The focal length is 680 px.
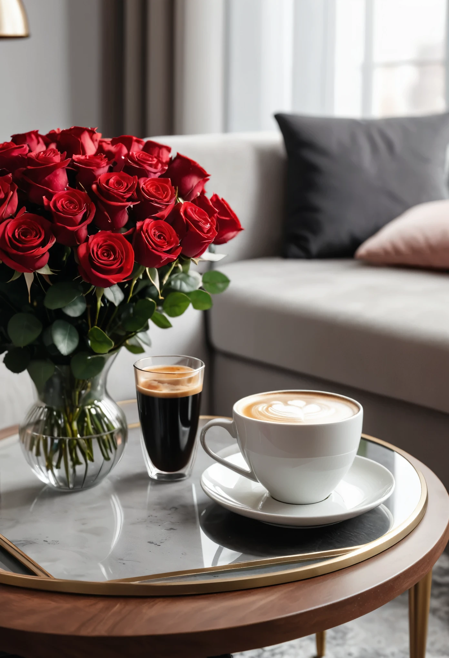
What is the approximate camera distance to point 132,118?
3453 millimetres

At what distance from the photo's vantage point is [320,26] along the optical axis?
9.39ft

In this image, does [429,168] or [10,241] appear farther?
[429,168]

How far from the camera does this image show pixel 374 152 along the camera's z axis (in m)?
2.05

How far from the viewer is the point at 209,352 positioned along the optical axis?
74.2 inches

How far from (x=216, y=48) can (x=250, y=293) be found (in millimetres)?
1785

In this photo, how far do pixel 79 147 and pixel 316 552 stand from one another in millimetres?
480

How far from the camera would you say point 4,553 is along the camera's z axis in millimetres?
632

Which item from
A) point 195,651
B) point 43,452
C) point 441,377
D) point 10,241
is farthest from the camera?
point 441,377

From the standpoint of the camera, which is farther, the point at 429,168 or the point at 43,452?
the point at 429,168

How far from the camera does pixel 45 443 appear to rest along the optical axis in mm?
753

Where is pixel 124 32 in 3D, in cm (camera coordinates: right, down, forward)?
(-49, -147, 340)

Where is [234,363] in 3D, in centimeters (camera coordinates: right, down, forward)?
(3, 9, 180)

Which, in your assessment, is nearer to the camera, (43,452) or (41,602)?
(41,602)

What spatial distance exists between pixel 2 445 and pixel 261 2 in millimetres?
2593

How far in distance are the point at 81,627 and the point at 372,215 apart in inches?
66.6

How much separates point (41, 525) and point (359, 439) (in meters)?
0.33

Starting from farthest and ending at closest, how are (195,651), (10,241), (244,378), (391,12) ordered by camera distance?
(391,12)
(244,378)
(10,241)
(195,651)

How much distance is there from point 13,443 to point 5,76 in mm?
2722

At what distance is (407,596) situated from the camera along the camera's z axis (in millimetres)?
1274

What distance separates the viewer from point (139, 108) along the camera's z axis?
136 inches

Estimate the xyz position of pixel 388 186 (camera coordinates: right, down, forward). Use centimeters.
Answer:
(49, -42, 203)

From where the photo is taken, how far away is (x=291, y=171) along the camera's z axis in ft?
6.82
